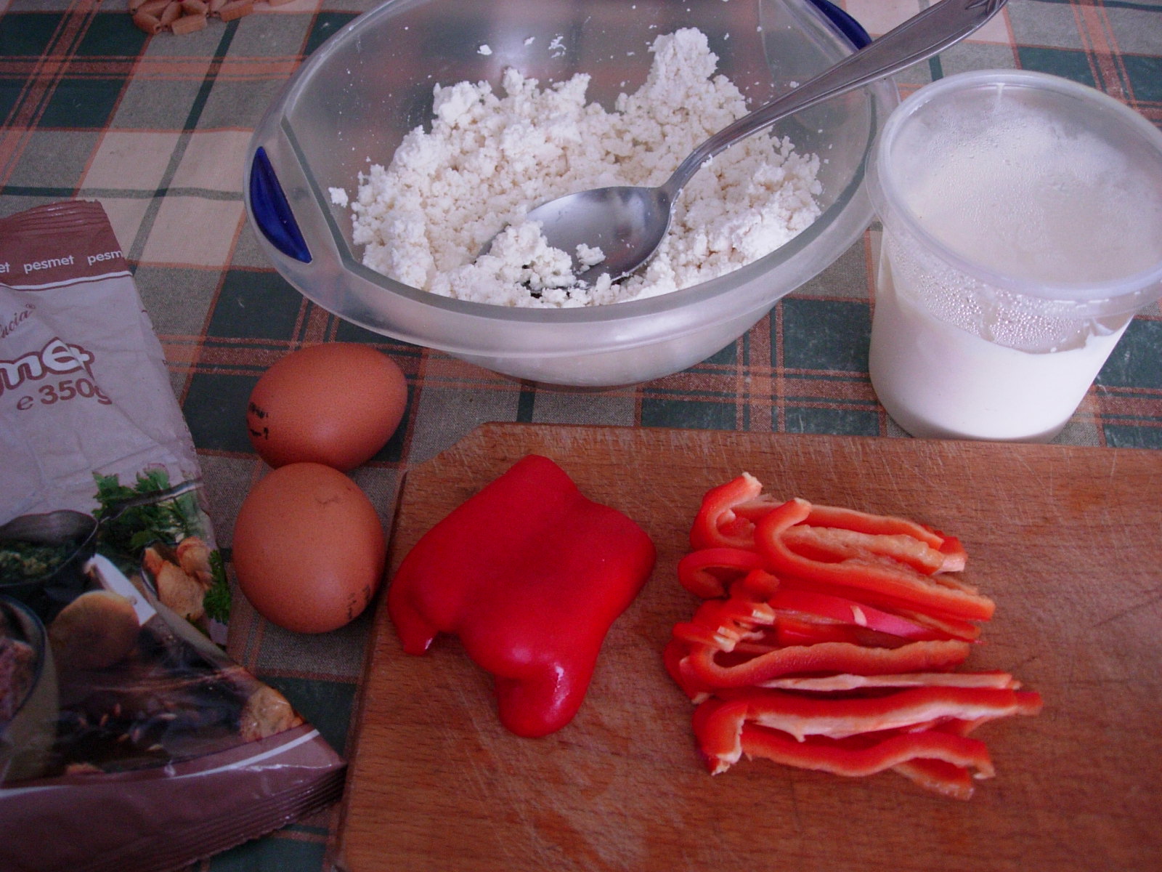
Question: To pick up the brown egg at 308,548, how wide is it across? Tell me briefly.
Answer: Approximately 4.8 centimeters.

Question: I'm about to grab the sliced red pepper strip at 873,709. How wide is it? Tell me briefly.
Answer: Around 0.9 centimeters across.

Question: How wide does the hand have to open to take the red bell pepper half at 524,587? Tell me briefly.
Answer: 7.7 centimeters, roughly.

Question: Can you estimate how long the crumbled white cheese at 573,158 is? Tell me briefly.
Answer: Roughly 17.3 centimeters at its longest.

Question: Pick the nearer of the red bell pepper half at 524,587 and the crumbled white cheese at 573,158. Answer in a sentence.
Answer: The red bell pepper half is the nearer one.

